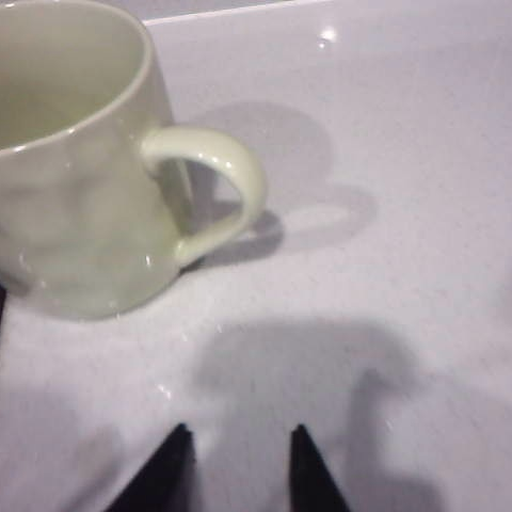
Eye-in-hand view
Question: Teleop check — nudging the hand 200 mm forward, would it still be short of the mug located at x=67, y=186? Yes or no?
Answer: No.

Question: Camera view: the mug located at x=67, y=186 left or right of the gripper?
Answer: left

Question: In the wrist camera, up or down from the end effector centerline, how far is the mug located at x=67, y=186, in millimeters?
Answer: up by 24

